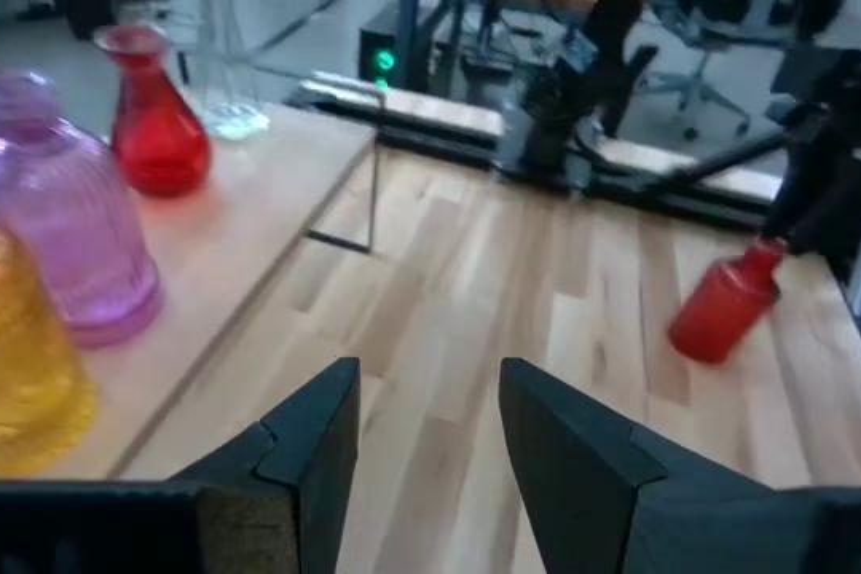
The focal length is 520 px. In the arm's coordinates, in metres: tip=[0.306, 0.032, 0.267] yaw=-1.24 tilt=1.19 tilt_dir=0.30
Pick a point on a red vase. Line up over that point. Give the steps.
Red vase: at (735, 294)
Spot straight below the gripper: below the picture
Offset right in the picture ≈ 0.304 m
Offset up in the picture ≈ 0.261 m
Picture right, in the arm's axes = (cos(yaw), sin(yaw)) = (cos(-1.24), sin(-1.24)) = (0.325, -0.946)
Picture up, in the arm's axes = (-sin(yaw), cos(yaw)) = (0.946, 0.325)
Move = offset right * picture right + offset up * picture up = 0.304 * (0.325, -0.946) + 0.261 * (0.946, 0.325) = (0.346, -0.203) m
New position = tip + move = (0.306, 0.032) + (0.346, -0.203) = (0.652, -0.171) m
Length of the move = sqrt(0.346^2 + (-0.203)^2) = 0.401 m
Lined up already (within 0.02 m)? 0.401 >= 0.02, so no
